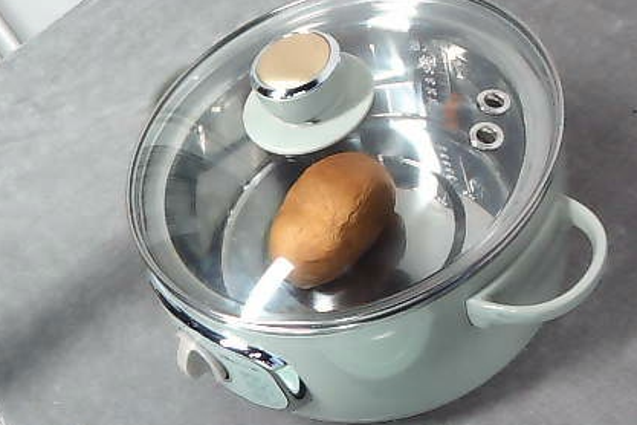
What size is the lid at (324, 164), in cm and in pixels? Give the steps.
Real span ≈ 23.9 cm
Opposite edges: (135, 232), (558, 81)
Span in pixels = √((558 - 135)² + (232 - 81)²) = 449 px
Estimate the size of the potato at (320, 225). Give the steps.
Real span ≈ 8.1 cm
Opposite edges: (287, 259), (381, 165)
Span in pixels = √((381 - 287)² + (259 - 165)²) = 133 px
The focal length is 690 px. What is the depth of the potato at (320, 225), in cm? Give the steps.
Distance = focal length · real span / span in pixels = 690 · 8.1 / 133 = 42.0 cm
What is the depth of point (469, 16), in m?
0.39
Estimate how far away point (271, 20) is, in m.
0.44
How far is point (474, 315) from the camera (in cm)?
32.8
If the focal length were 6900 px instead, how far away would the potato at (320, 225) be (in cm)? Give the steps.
Distance = focal length · real span / span in pixels = 6900 · 8.1 / 133 = 420.2 cm
